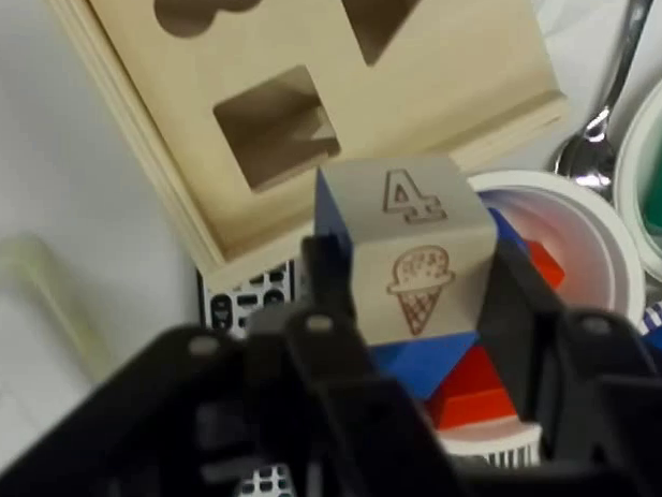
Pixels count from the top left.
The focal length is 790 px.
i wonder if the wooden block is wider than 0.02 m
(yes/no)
Yes
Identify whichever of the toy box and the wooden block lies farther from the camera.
The toy box
